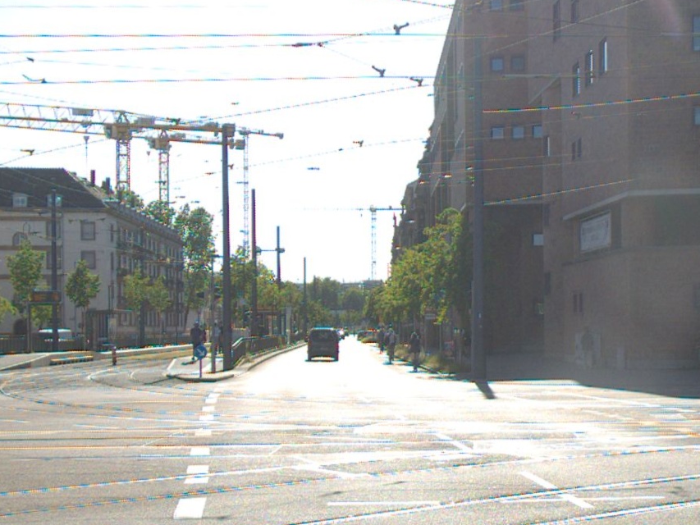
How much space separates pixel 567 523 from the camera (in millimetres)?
10797

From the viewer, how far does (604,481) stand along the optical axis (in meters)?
13.7

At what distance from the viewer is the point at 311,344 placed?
246 ft

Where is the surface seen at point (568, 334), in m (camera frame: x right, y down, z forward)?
(10.25, 3.22, 61.58)

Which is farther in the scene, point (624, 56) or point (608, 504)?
point (624, 56)

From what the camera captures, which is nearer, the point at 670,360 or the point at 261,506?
the point at 261,506

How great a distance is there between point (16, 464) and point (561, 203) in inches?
2005

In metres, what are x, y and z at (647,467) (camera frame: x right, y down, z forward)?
(3.34, 2.20, 14.62)

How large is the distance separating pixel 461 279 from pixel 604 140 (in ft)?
26.5

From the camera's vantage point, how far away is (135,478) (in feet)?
49.8

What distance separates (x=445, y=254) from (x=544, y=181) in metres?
12.5

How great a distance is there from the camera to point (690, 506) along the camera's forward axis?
37.7 ft

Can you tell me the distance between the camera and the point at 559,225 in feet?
215

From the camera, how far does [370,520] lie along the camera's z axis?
1120 cm

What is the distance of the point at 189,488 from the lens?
547 inches

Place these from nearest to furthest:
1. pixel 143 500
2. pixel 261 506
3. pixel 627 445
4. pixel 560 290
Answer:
pixel 261 506 < pixel 143 500 < pixel 627 445 < pixel 560 290

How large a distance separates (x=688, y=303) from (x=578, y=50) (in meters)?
14.4

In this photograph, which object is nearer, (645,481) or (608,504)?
(608,504)

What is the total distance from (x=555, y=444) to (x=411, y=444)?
2024 millimetres

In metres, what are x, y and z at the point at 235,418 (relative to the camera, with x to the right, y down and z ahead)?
(-2.11, 2.76, 24.68)

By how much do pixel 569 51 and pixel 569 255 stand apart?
971cm

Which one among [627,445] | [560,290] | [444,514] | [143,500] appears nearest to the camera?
[444,514]

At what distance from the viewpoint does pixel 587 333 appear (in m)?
52.6
